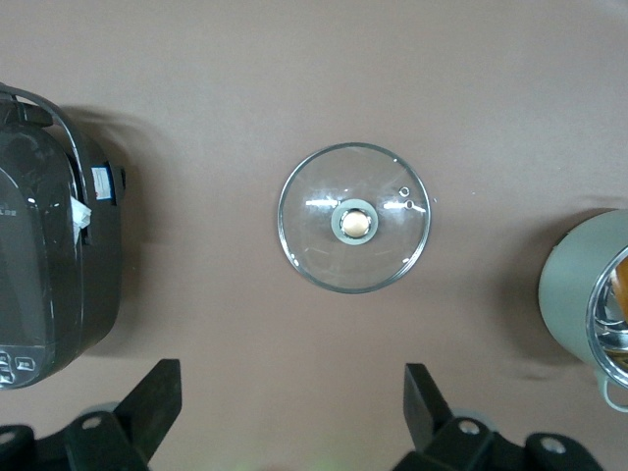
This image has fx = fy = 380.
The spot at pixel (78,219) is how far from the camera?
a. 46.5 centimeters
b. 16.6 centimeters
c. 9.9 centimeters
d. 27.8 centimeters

a.

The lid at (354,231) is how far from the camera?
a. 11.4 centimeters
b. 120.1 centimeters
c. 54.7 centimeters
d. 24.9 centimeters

c.

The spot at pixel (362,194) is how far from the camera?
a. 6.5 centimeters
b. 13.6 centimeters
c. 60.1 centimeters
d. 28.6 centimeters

c.

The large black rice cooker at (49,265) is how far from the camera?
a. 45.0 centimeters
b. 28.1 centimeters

a.

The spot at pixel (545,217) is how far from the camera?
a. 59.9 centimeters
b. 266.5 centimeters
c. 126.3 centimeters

a.

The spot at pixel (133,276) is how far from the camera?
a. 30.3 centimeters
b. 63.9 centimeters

b.

